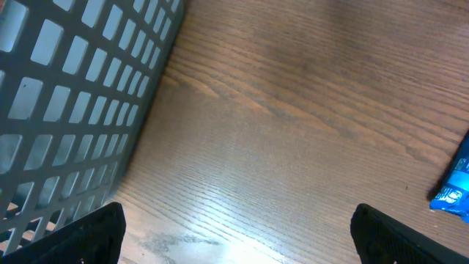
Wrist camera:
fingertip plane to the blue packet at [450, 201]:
5.3 in
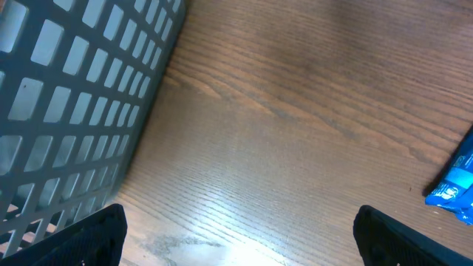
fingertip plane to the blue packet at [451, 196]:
5.4 in
